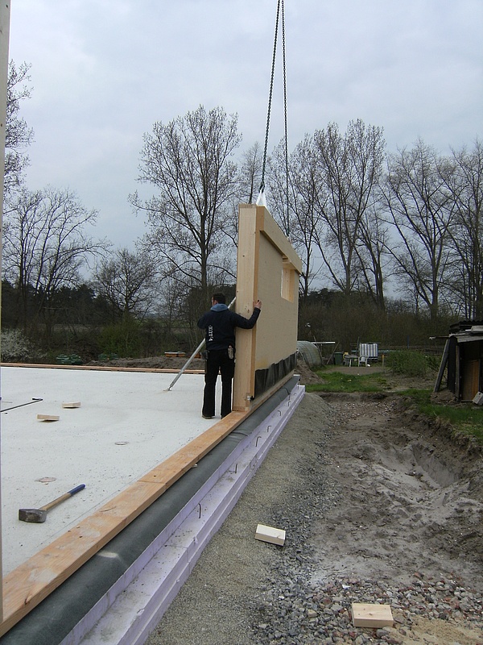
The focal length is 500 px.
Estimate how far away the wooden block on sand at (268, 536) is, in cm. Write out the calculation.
Opposite edges: (255, 531), (285, 539)
Physical span ≈ 20.1 cm
Apparent span = √((285 - 255)² + (539 - 531)²) = 31 px
Distance from the camera = focal length · physical span / apparent span = 500 · 20.1 / 31 = 324.2 cm
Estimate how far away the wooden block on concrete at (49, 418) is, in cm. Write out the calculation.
Opposite edges: (36, 417), (59, 418)
Physical span ≈ 21.7 cm
Apparent span = √((59 - 36)² + (418 - 417)²) = 23 px
Distance from the camera = focal length · physical span / apparent span = 500 · 21.7 / 23 = 471.7 cm
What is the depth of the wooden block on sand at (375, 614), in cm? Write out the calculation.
Opposite edges: (351, 615), (393, 617)
Physical span ≈ 20.1 cm
Apparent span = √((393 - 351)² + (617 - 615)²) = 42 px
Distance from the camera = focal length · physical span / apparent span = 500 · 20.1 / 42 = 239.3 cm
